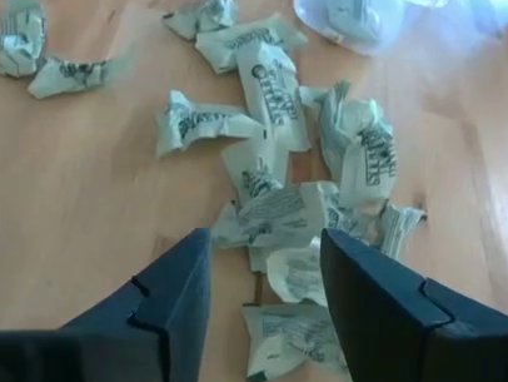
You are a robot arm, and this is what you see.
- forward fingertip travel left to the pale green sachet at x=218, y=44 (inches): 5.1
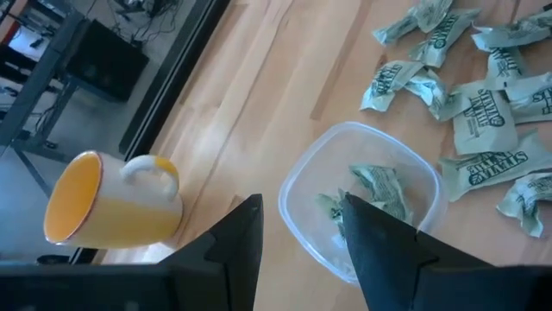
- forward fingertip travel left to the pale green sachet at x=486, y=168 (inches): 2.6
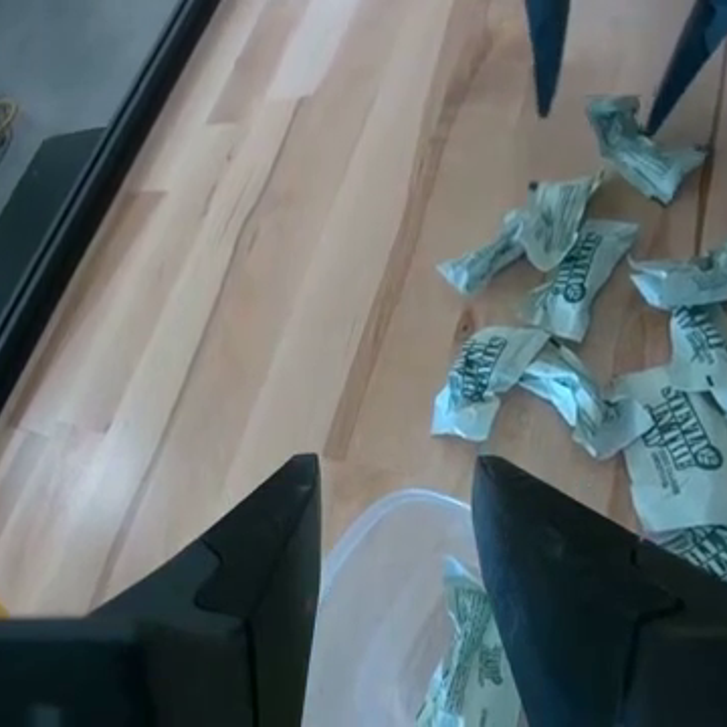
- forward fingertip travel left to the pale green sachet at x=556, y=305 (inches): 5.8
